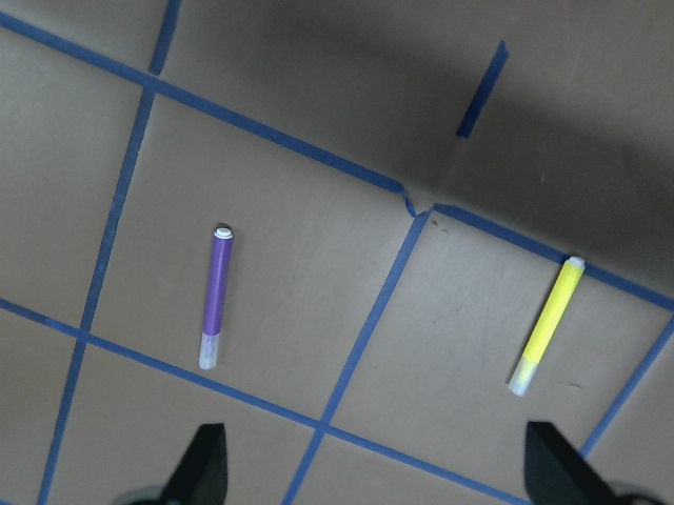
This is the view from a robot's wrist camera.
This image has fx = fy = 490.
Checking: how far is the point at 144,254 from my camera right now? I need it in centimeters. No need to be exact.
about 43 centimeters

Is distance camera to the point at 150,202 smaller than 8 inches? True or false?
false

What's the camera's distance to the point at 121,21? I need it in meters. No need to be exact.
about 0.37 meters

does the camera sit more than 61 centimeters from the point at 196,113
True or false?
false

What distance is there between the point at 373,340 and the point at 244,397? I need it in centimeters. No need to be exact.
about 14 centimeters

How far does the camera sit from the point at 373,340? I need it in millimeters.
about 441 millimeters

